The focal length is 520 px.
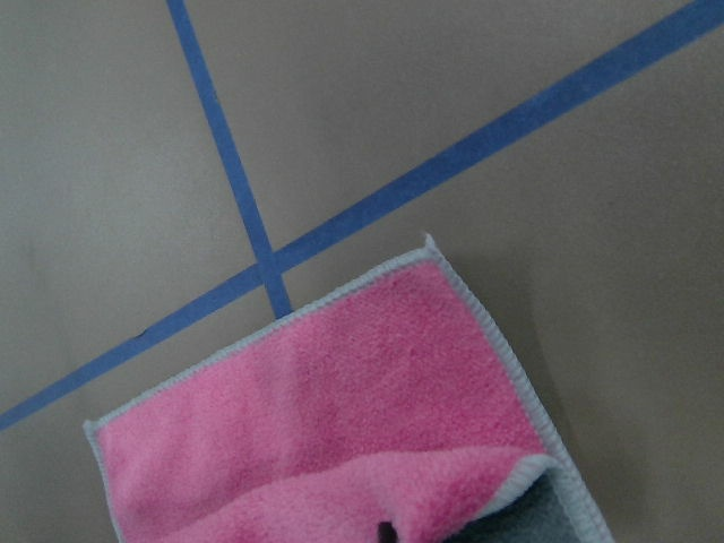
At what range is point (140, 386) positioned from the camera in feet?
0.904

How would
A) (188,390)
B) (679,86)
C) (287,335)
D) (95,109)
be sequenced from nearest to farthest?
(679,86) < (287,335) < (188,390) < (95,109)

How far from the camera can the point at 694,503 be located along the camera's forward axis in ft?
0.484

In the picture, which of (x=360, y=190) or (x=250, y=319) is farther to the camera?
(x=250, y=319)

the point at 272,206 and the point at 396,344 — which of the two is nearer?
the point at 396,344

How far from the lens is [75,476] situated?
310 millimetres

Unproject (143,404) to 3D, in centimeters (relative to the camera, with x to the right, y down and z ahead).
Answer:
(-11.4, 7.0, 27.0)

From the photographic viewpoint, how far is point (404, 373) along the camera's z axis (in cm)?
19.1

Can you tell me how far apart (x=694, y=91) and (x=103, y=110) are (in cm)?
27.8

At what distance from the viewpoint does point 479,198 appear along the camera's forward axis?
0.179 meters

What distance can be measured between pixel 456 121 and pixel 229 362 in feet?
0.472

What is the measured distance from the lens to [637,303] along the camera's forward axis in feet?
0.506

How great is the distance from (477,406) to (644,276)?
0.067 meters

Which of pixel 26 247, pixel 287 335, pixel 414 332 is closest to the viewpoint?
pixel 414 332

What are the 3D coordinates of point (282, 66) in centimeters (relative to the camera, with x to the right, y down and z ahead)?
(-3.4, -8.7, 22.2)

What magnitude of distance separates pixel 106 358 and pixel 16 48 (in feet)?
0.703

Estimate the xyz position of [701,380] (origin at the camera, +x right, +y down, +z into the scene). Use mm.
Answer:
(95, 31, 146)

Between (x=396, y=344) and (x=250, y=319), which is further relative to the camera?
(x=250, y=319)

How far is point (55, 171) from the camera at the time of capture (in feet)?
1.030

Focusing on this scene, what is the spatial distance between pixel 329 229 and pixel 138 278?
0.124 meters

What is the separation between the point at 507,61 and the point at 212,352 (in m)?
0.177

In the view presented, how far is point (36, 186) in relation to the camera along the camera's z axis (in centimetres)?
32.6

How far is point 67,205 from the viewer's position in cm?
30.8
